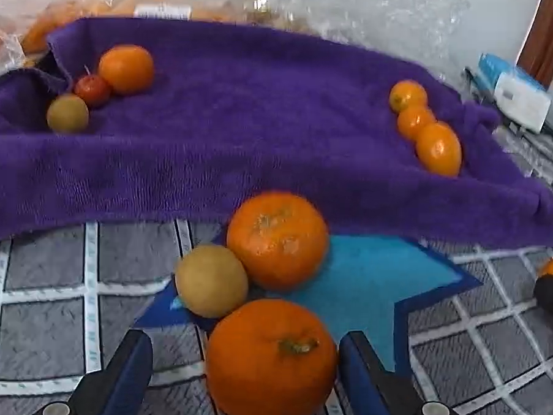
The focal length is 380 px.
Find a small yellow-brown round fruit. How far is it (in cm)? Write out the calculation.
Pixel: (209, 276)
Edges: (181, 301), (239, 262)
Apparent size = √((239 − 181)² + (301 − 262)²) = 70 px
Actual size ≈ 2.5 cm
Distance = focal length × actual size ÷ apparent size = 380 × 2.5 ÷ 70 = 13.6 cm
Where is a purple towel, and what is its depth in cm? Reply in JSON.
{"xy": [246, 110], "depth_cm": 24.2}
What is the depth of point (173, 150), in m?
0.15
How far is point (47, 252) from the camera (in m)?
0.14
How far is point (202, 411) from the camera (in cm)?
11.3
